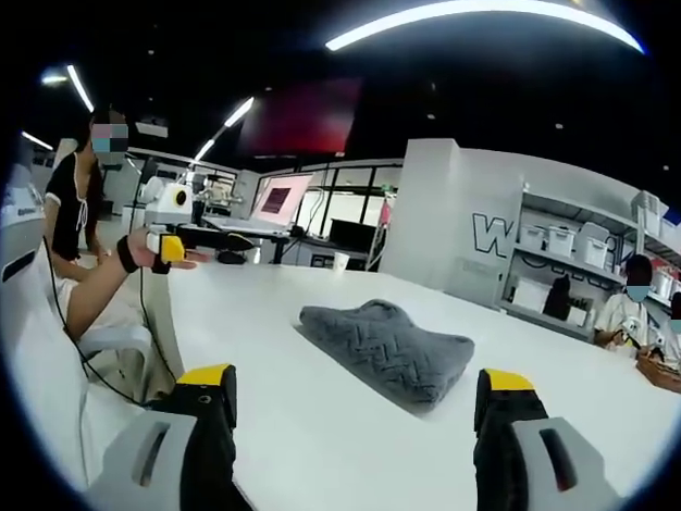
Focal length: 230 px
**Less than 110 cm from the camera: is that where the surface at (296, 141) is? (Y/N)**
Y.

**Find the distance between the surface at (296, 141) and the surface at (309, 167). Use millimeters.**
Roughly 5268 mm in a straight line.

